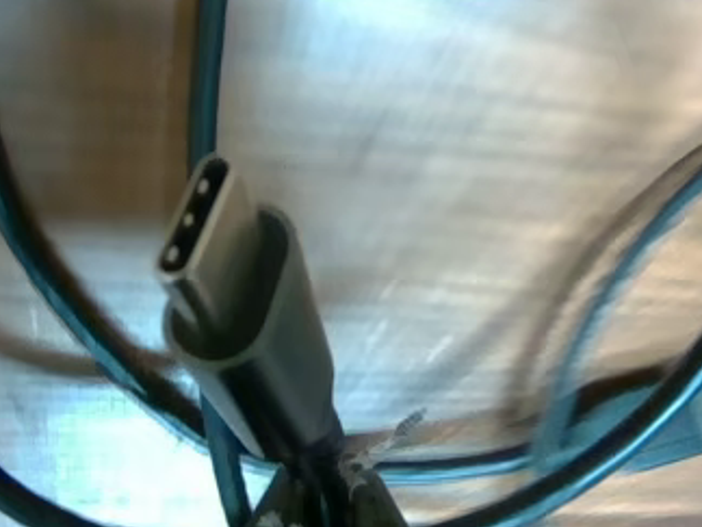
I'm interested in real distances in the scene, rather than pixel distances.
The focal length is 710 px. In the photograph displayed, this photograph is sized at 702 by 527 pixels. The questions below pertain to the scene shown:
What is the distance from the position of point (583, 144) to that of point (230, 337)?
7.4 centimetres

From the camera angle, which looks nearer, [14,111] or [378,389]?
[14,111]

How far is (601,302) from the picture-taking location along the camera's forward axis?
0.449 ft

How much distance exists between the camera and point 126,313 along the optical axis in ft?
0.39

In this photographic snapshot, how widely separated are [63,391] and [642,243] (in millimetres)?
109

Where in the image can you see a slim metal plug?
(224,293)

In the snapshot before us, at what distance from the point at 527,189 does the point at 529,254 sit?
12 millimetres

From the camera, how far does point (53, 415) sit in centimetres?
12.2

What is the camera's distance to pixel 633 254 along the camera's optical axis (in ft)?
0.44

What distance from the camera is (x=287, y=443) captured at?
0.10 meters

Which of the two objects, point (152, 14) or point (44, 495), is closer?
point (152, 14)

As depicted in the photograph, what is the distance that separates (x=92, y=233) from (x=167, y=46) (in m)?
0.03

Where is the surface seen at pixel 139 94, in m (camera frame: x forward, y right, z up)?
(0.107, -0.032, 0.026)

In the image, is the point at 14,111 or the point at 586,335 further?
the point at 586,335

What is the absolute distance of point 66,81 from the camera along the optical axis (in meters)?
0.10

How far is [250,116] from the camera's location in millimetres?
111

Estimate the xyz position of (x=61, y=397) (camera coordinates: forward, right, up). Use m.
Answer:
(0.121, -0.050, -0.023)

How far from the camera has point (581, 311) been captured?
13.7 centimetres
